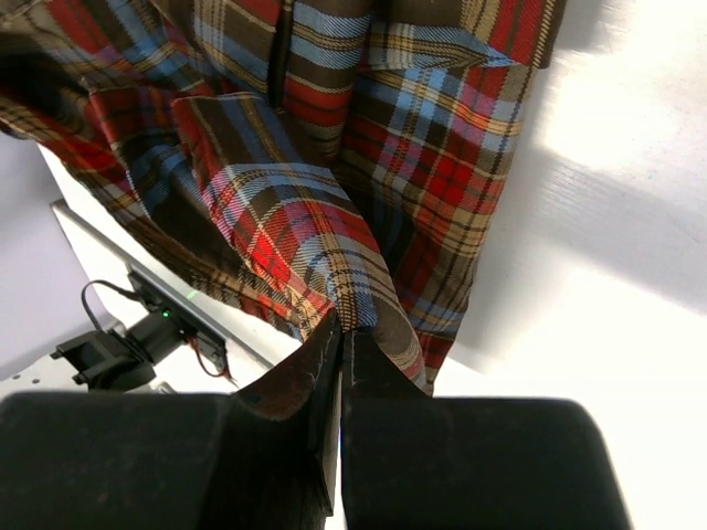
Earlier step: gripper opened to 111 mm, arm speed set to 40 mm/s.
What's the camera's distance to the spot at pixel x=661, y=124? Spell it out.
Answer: fifteen centimetres
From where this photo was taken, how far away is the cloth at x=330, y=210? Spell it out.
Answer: seventeen centimetres
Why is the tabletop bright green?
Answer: It isn't green; it's white.
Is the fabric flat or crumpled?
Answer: The fabric is crumpled and bunched up.
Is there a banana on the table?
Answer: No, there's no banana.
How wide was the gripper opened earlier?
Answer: 111 mm
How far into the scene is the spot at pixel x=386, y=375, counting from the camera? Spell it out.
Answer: nine centimetres
